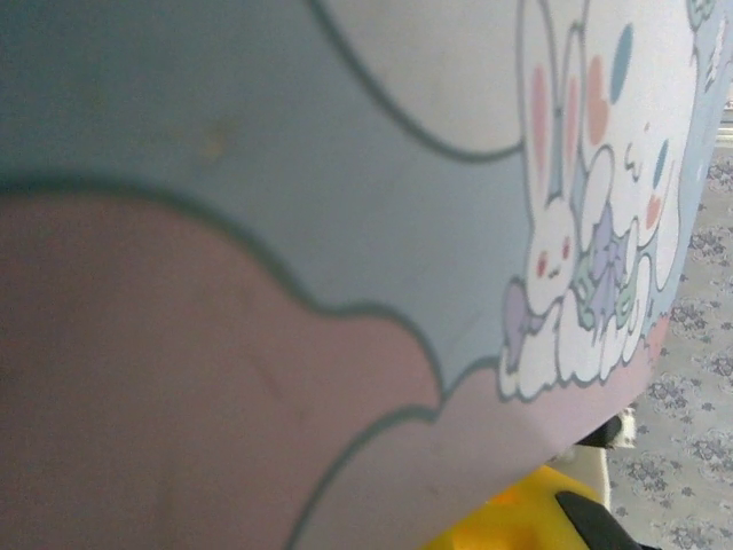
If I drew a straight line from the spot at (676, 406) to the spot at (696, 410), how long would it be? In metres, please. 0.024 meters
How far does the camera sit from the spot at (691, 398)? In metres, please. 0.615 meters
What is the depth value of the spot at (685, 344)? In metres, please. 0.638 meters
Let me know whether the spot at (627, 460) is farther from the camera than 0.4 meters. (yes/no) yes
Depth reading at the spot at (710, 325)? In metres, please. 0.630 meters
